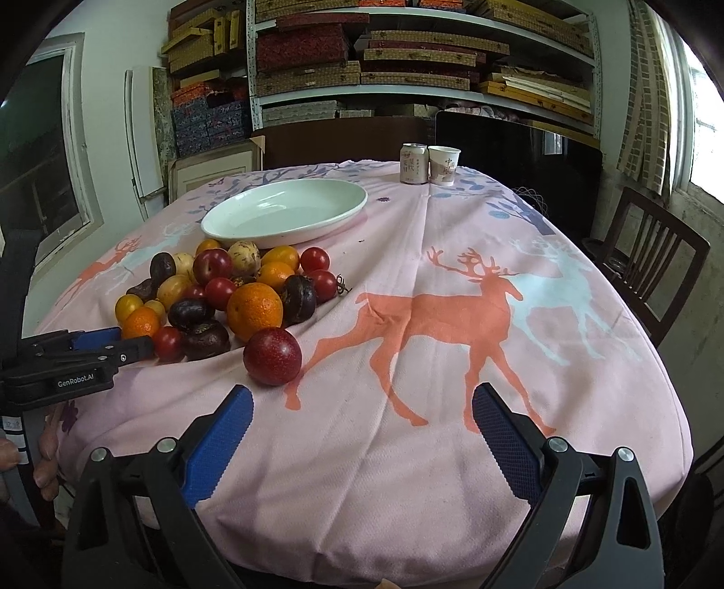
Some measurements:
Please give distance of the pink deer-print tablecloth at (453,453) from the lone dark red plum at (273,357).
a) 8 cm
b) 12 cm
b
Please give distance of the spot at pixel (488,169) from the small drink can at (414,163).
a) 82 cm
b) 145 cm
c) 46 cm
a
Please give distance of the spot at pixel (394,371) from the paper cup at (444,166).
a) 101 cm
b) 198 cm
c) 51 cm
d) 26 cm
c
